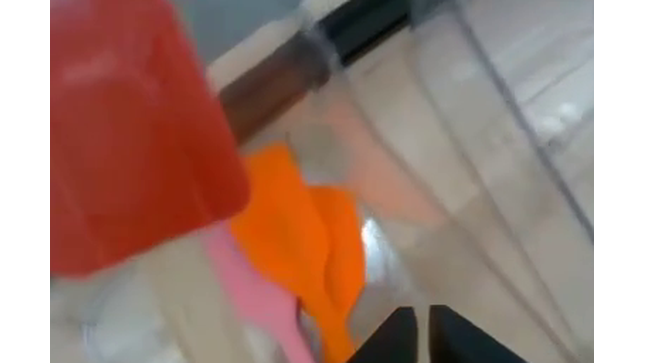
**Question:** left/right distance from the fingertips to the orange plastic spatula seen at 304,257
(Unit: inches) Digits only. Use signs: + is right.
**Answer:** -1.8

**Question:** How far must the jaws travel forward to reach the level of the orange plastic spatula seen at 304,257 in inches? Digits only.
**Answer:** 4.1

